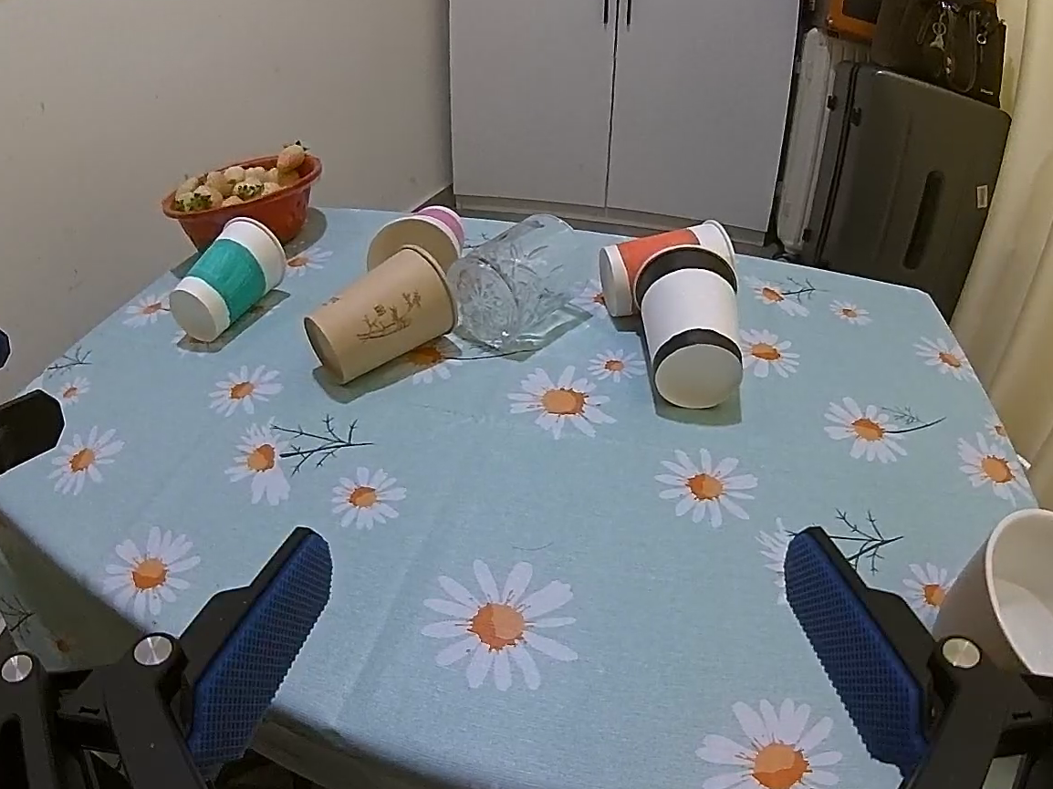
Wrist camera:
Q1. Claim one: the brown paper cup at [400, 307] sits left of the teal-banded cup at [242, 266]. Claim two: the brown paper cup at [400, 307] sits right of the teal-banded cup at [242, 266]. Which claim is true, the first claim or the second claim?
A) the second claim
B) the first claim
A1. A

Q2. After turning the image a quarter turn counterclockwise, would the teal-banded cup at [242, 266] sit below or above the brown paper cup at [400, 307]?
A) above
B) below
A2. B

